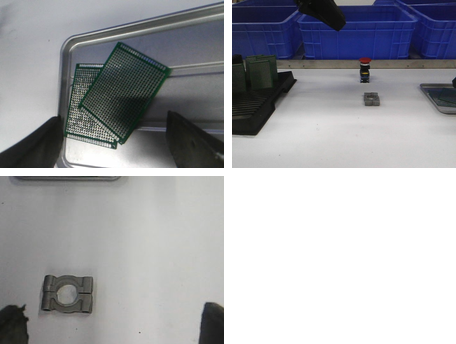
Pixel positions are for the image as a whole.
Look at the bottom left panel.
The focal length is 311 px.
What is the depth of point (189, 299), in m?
0.34
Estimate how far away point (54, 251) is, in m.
0.36
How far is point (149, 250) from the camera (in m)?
0.36
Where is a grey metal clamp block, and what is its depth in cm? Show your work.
Location: (68, 294)
Edge pixels: (43, 292), (92, 295)
Size in the image = √((92 − 43)² + (295 − 292)²) = 49 px
Actual size ≈ 5.1 cm
Distance from the camera = focal length × actual size / size in the image = 311 × 5.1 / 49 = 32.4 cm
